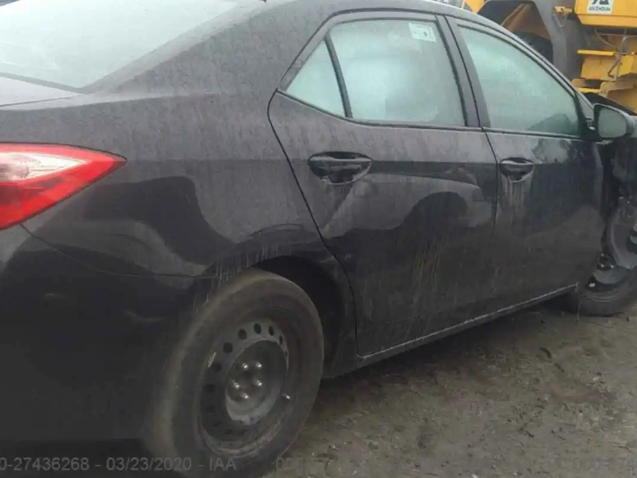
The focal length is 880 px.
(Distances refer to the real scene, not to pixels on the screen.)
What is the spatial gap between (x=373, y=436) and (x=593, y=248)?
5.52 feet

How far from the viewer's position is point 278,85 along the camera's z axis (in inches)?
109

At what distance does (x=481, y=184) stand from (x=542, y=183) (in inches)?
19.2

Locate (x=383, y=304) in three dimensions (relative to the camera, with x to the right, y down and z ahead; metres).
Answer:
(0.23, 0.23, 3.15)

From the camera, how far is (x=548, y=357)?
4245 millimetres

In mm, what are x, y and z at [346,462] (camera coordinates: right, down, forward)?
(97, 786, 3094)

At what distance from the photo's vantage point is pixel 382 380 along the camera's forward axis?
12.4 feet

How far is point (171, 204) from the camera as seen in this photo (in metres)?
2.38

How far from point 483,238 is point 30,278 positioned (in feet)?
6.33

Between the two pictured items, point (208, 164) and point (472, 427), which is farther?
point (472, 427)

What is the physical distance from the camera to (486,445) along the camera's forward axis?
334 centimetres

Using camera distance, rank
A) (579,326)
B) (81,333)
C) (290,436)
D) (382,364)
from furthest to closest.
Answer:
(579,326) > (382,364) > (290,436) > (81,333)

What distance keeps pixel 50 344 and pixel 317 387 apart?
109cm

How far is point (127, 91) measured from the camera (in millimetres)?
2411

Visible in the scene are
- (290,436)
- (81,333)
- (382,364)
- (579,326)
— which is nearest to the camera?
(81,333)

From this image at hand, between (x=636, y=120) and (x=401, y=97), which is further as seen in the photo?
(x=636, y=120)

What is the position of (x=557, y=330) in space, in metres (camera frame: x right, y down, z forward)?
(1.24, 0.48, 4.63)

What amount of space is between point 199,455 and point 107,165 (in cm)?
97

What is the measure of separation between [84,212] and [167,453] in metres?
0.82

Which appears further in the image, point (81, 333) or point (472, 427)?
point (472, 427)

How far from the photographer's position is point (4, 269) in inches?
83.0

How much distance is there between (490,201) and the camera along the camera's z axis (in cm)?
350

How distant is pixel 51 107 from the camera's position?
2262 mm
